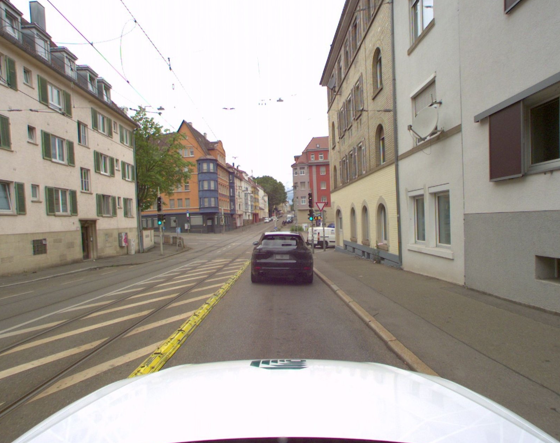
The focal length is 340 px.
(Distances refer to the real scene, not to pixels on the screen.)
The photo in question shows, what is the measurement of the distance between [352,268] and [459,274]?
5631 millimetres

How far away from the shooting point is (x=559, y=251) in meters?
5.22

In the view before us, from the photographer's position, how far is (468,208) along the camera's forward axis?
764 centimetres

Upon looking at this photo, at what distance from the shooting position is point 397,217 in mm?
12384

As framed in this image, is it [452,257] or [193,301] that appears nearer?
[193,301]

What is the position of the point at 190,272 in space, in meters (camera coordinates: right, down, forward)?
(-3.72, 2.10, 14.10)

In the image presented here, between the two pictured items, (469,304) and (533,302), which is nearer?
(533,302)

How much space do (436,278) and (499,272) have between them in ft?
9.75

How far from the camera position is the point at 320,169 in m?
79.0

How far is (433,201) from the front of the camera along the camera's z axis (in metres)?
9.90

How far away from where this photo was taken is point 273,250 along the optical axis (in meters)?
10.1

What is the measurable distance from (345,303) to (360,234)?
1102 cm

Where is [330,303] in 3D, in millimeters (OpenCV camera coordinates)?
(1118, 1819, 7616)

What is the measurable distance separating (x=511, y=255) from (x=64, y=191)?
21676 mm

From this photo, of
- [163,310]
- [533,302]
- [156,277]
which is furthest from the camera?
[156,277]

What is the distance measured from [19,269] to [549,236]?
19481mm

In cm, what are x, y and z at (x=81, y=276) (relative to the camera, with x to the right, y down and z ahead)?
(-854, 236, 1443)

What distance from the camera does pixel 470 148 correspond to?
24.6ft

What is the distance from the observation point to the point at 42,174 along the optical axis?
17.6m

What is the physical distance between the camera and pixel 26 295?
955cm

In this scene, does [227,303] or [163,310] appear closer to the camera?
[163,310]

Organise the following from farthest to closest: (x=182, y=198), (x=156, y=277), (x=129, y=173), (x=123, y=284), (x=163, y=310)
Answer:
(x=182, y=198)
(x=129, y=173)
(x=156, y=277)
(x=123, y=284)
(x=163, y=310)

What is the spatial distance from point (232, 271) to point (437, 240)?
7.84 metres
